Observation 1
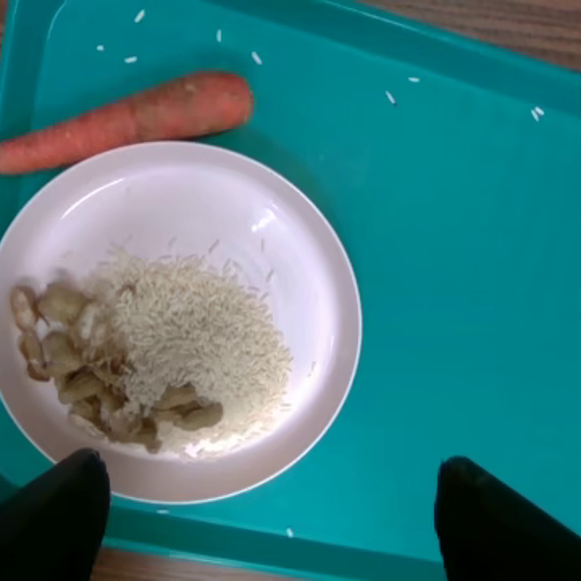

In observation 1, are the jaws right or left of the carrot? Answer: Right
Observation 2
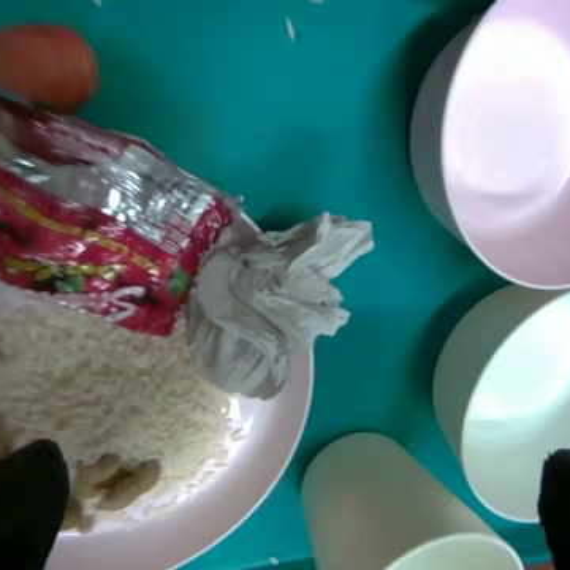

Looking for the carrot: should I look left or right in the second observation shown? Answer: Left
